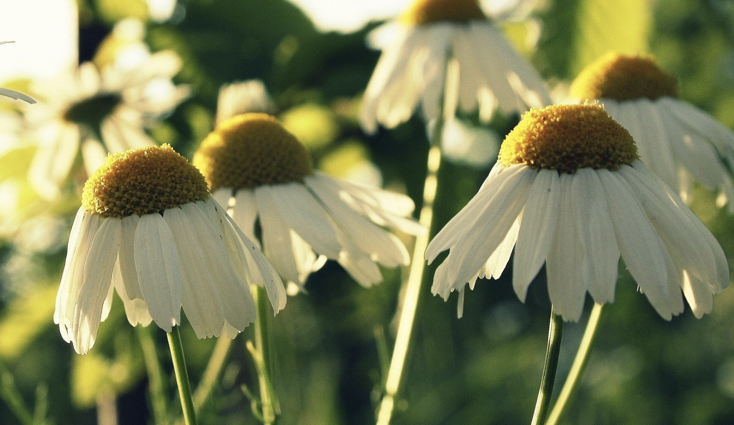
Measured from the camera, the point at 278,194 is 13.7 centimetres away.
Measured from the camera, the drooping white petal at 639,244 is 10.8 centimetres away.
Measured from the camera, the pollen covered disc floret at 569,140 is 11.5 centimetres away.
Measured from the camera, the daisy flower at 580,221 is 11.0 centimetres away.
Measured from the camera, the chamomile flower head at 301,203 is 13.5 centimetres away.
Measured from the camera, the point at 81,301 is 11.2 centimetres away.
